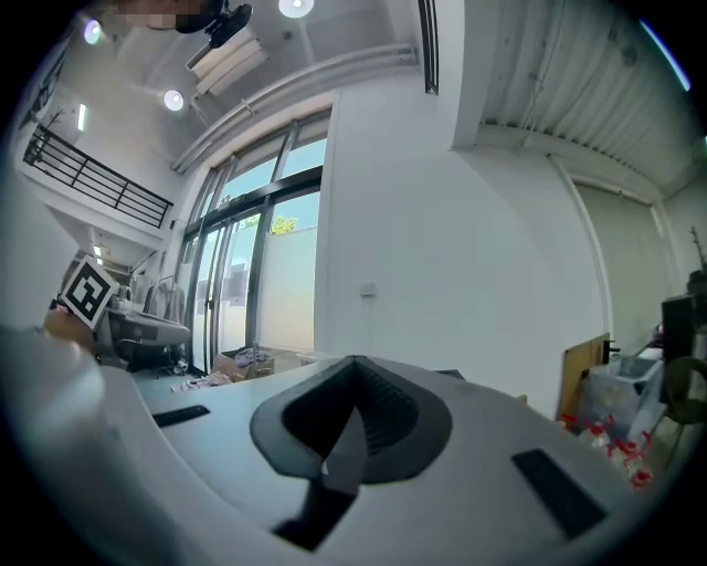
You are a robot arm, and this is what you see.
the spot at column 316, row 299/the spot at column 222, row 196 farther from lens: spot at column 222, row 196
camera-nearest of the spot at column 260, row 206 and the spot at column 420, row 359: spot at column 420, row 359
range delta the spot at column 218, row 280 minus the spot at column 322, row 291 (mm): 921
